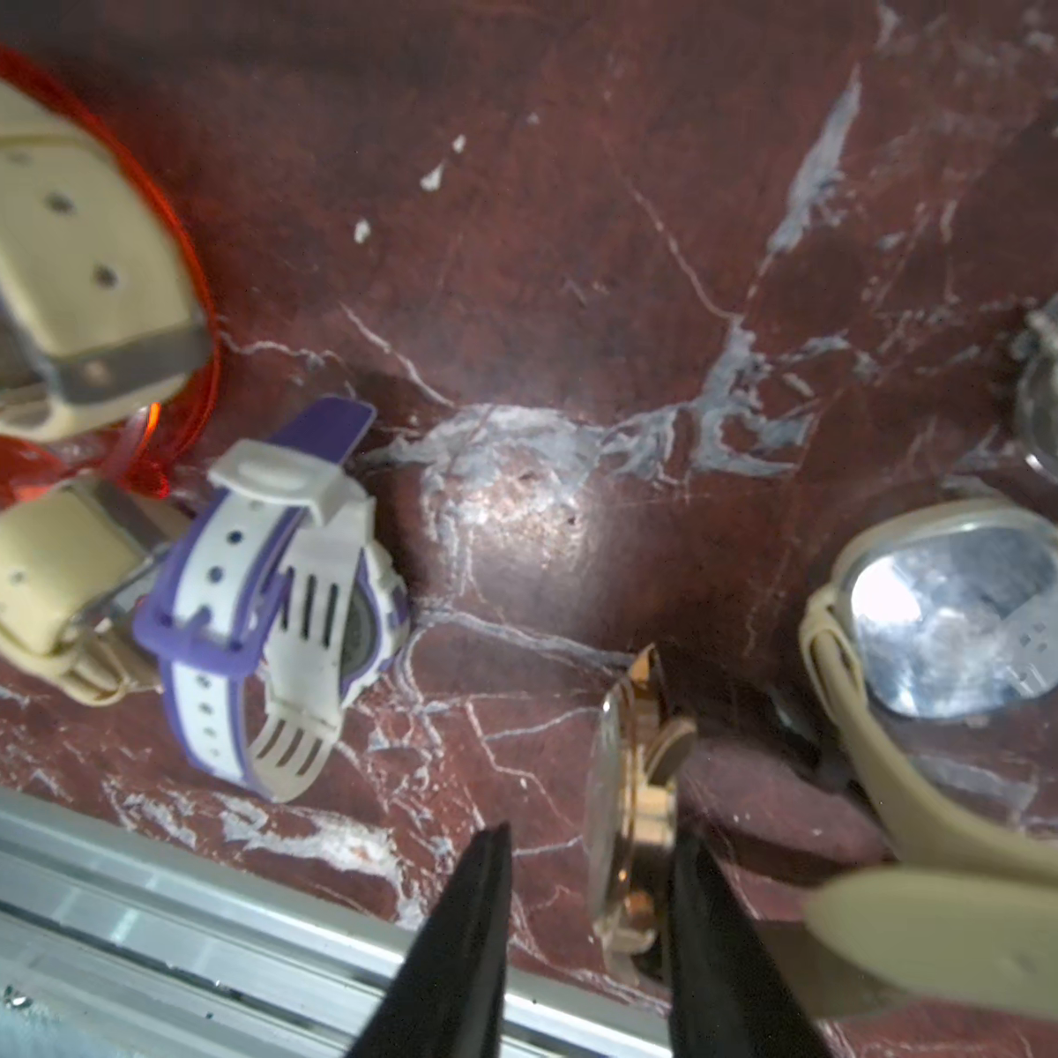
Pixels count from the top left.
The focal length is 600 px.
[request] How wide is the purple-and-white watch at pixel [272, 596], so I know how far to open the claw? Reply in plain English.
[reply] Side to side, the width of the purple-and-white watch at pixel [272, 596] is about 4.3 cm.
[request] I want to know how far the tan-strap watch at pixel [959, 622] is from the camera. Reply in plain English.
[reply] From the lens, the tan-strap watch at pixel [959, 622] is about 9.6 cm away.
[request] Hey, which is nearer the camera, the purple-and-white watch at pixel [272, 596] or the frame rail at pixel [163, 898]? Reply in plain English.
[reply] Between the frame rail at pixel [163, 898] and the purple-and-white watch at pixel [272, 596], the nearer to the camera turns out to be the purple-and-white watch.
